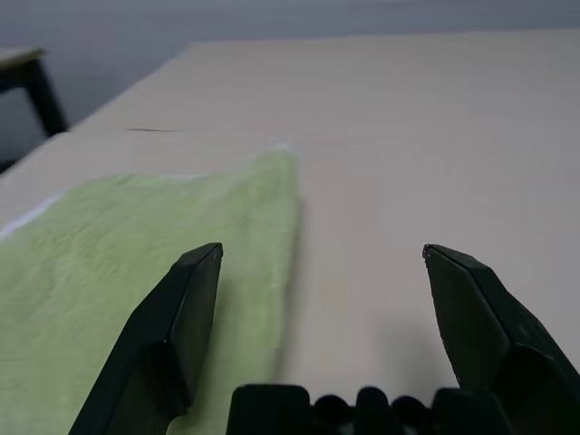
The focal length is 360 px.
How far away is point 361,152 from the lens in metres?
0.345

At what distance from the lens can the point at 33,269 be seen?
212mm

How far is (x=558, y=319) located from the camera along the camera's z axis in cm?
17.7

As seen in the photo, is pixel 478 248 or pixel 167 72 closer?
pixel 478 248

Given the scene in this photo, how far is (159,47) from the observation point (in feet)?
3.058

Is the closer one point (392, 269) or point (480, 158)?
point (392, 269)

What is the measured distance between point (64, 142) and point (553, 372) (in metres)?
0.471

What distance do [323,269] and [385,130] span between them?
228 mm

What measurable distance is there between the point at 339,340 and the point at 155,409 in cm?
11.3

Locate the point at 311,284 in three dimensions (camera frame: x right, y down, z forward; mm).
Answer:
(12, 36, 207)

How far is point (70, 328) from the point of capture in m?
0.182

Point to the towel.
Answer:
[117, 273]

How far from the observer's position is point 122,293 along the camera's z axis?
19.6 cm

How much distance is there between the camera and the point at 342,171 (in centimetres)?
31.6

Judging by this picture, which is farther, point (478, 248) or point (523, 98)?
point (523, 98)

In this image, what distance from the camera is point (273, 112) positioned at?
44.8 centimetres

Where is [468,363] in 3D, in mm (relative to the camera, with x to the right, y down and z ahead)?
(46, 36, 91)

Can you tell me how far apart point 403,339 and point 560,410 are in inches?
4.31
